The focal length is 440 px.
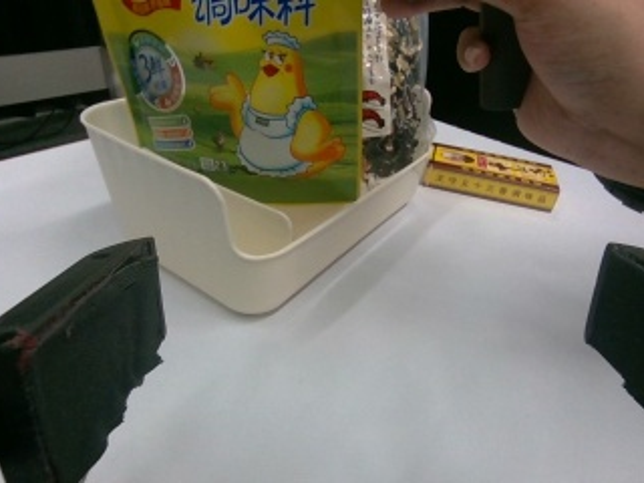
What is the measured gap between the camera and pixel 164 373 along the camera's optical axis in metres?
0.221

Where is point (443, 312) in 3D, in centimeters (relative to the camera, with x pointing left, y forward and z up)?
(-7.7, 27.3, -4.5)

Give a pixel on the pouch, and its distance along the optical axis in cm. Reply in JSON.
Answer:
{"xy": [240, 89], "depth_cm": 23.7}

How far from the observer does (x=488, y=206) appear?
15.50 inches

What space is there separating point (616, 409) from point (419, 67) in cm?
25.4

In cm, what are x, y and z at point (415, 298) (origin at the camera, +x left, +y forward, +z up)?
(-6.1, 28.3, -3.7)

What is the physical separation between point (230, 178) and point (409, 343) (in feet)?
0.473

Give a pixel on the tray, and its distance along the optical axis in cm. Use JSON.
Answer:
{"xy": [208, 232], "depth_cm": 22.1}

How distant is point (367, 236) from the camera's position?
1.101 ft

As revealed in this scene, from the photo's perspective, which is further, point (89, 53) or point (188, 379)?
point (89, 53)

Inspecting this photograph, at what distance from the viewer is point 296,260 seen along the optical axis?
244mm

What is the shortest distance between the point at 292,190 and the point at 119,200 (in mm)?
105

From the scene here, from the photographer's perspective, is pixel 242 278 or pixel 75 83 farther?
pixel 75 83

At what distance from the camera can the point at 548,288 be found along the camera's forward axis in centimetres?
30.2

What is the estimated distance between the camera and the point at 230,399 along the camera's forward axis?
0.212 meters

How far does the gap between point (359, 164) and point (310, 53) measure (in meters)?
0.066

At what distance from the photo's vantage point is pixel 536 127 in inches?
8.25

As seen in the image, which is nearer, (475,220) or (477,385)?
(477,385)

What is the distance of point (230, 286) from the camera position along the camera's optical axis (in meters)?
0.238
